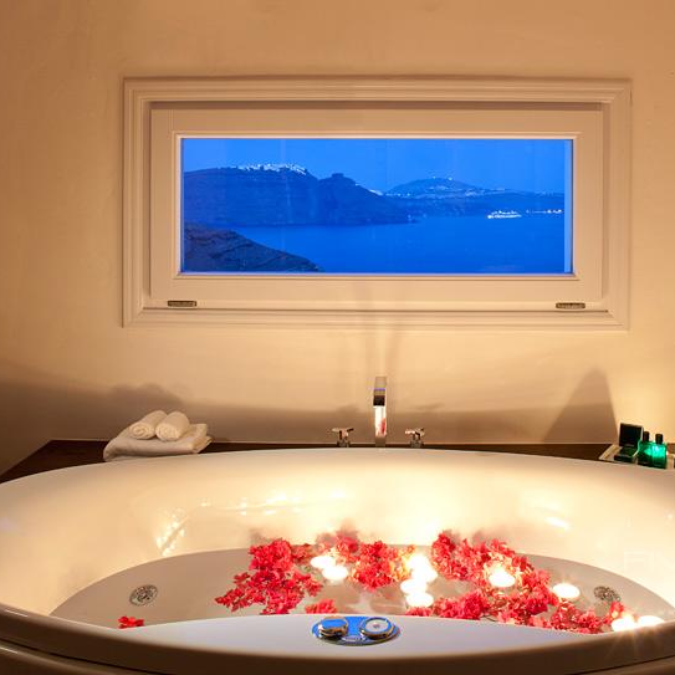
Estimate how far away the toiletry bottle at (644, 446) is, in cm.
205.3
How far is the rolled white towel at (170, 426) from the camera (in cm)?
213.1
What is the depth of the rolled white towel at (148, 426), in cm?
211.7
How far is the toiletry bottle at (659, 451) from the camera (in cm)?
202.1
